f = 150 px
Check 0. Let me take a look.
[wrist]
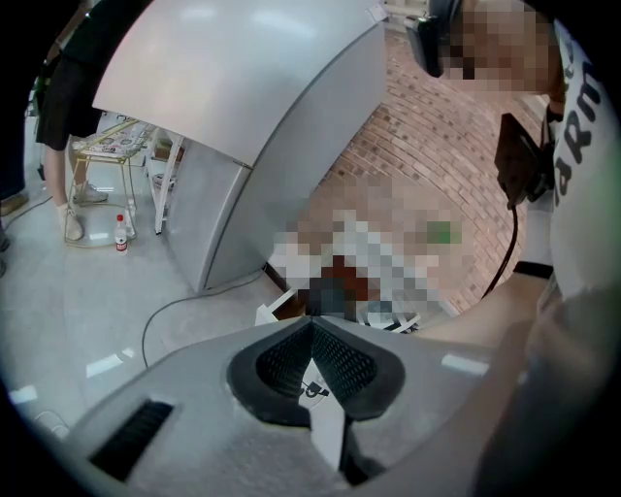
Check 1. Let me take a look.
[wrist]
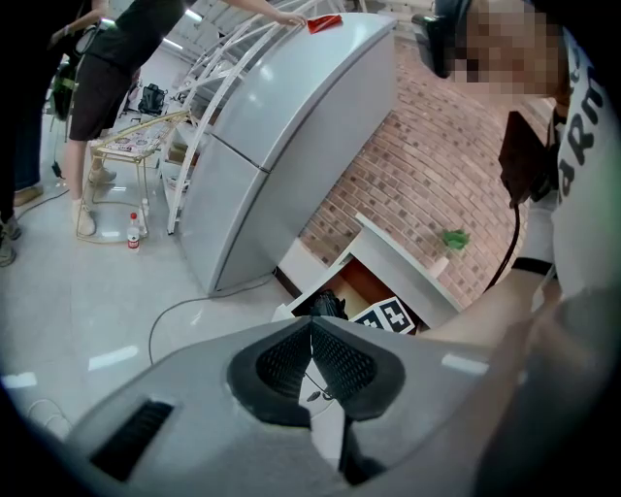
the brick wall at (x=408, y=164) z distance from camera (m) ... 0.706
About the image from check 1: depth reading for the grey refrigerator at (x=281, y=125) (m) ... 0.361
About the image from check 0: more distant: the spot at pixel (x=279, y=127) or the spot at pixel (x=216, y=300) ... spot at pixel (x=216, y=300)
